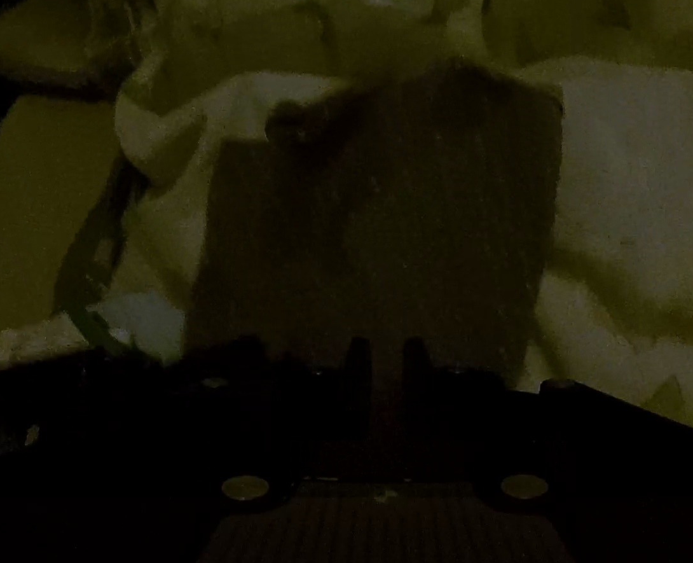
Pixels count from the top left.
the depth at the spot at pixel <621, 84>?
7.6 inches.
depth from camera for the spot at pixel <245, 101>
10.7 inches.
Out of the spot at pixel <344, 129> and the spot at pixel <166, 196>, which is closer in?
The spot at pixel <344, 129>.
